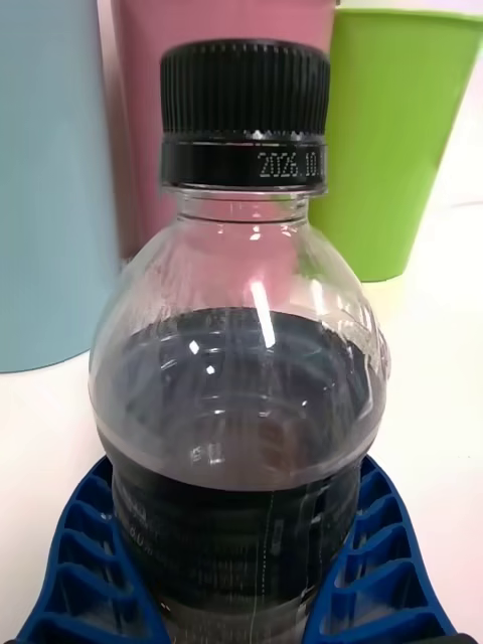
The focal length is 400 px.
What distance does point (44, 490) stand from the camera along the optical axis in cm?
20.1

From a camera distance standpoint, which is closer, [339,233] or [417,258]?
[339,233]

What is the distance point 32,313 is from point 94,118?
12.8 centimetres

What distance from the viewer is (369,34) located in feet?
0.97

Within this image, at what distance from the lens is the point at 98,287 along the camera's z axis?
11.22 inches

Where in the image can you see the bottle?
(240,382)

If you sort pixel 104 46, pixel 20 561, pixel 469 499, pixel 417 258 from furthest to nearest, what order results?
pixel 417 258 > pixel 104 46 > pixel 469 499 > pixel 20 561

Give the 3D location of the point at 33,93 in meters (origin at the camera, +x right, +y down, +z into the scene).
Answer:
(-0.105, -0.117, 0.199)

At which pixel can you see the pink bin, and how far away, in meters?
(221, 18), 0.226 meters

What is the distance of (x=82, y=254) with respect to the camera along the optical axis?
0.858ft

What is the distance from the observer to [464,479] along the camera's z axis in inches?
8.57

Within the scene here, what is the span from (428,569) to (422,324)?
223mm

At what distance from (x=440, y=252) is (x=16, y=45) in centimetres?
47.6

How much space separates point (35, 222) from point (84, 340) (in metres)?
0.09

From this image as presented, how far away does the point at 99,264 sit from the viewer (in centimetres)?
28.0

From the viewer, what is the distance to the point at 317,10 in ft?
0.81

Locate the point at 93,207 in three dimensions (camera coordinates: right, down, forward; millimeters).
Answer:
(-96, -76, 257)

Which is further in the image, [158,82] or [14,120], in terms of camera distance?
[158,82]

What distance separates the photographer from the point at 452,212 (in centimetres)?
63.8
